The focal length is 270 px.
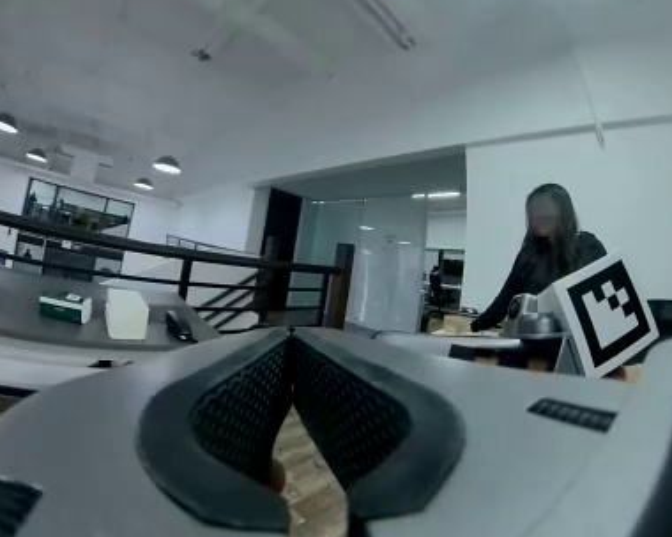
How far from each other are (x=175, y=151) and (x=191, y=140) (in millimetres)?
787

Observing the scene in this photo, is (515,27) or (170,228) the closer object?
(515,27)

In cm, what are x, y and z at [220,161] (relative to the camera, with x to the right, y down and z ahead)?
(-242.5, -218.8, 492.4)

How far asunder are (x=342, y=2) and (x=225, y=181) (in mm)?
3793

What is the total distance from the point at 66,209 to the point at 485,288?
25.562ft

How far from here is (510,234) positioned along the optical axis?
1.900m

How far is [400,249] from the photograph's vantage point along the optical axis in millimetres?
4679

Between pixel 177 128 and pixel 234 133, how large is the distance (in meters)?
1.606

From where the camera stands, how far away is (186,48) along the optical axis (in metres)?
2.470

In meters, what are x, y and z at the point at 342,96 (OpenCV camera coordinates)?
(0.137, -2.148, 2.914)

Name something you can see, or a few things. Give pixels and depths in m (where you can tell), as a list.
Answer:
- container (124,313): 0.712 m
- packet (61,308): 0.624 m
- seated person (543,260)

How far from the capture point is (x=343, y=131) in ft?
9.582

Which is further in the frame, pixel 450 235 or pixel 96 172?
pixel 450 235

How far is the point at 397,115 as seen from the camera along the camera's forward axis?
2462 mm

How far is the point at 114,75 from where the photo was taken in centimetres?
280.5

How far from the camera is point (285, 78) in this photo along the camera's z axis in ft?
10.643

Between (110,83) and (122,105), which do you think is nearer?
(110,83)

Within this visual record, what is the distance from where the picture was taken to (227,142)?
4.791m
